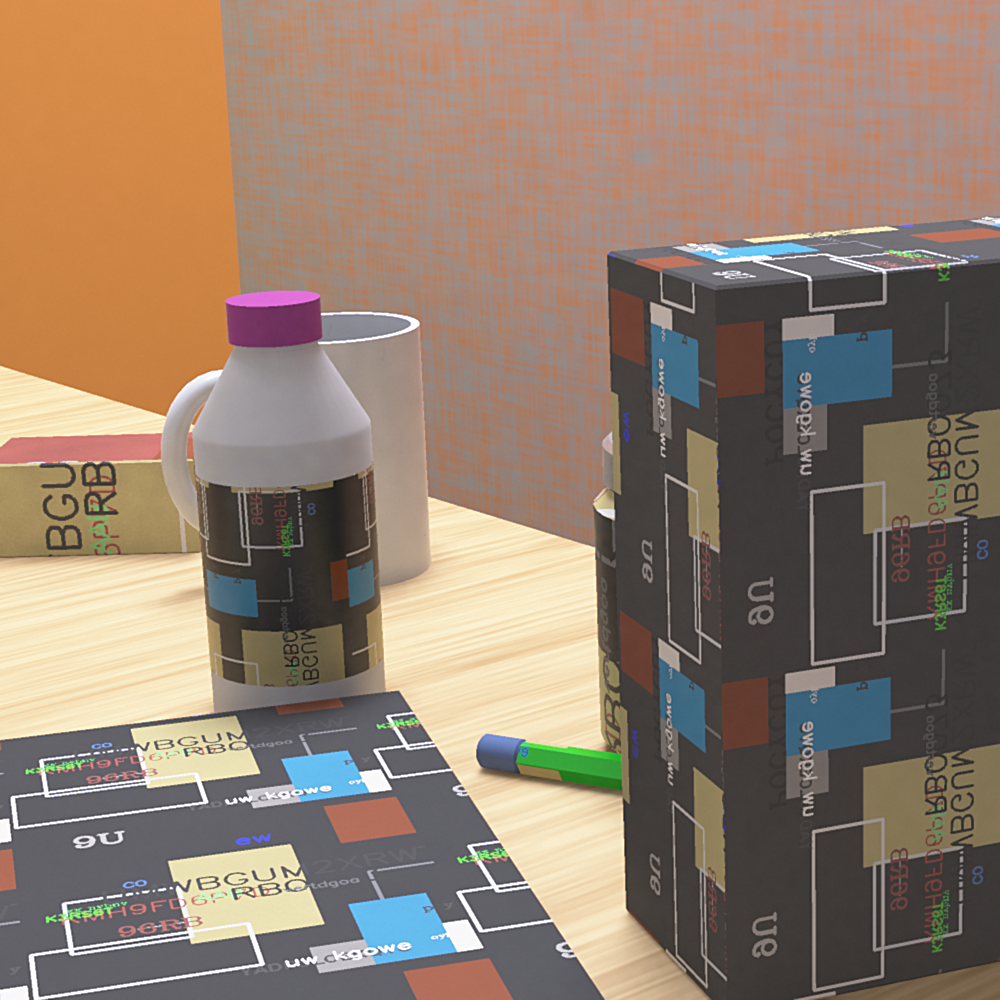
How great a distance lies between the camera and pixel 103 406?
47.72 inches

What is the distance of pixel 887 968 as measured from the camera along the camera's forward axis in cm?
51.3

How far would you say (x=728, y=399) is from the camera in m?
0.466

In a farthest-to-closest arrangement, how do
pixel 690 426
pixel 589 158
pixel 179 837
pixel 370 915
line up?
pixel 589 158 → pixel 179 837 → pixel 370 915 → pixel 690 426

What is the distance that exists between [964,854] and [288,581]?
253 millimetres

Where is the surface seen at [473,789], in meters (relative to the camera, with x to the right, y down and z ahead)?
(-0.008, 0.085, 0.644)

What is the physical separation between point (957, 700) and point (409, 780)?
18.3 cm

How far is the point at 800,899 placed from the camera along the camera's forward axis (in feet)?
1.643

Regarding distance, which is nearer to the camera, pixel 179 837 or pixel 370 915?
pixel 370 915

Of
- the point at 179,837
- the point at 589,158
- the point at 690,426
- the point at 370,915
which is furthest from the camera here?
the point at 589,158

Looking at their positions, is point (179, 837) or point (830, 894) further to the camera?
point (179, 837)

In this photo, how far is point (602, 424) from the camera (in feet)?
3.935

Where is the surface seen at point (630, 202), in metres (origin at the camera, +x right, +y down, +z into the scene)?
(0.069, -0.156, 1.146)

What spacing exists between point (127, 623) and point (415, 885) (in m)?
0.292

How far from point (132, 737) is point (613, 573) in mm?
158

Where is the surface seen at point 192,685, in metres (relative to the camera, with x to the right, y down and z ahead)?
(-0.105, 0.063, 0.746)

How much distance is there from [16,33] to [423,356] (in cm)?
187.0

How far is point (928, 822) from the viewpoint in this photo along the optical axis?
507mm

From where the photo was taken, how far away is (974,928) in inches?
20.41

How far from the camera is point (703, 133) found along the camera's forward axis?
1.091 metres

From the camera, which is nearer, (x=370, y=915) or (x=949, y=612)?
(x=949, y=612)

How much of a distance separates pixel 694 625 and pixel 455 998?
10.1 cm

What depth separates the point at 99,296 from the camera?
3.115 metres
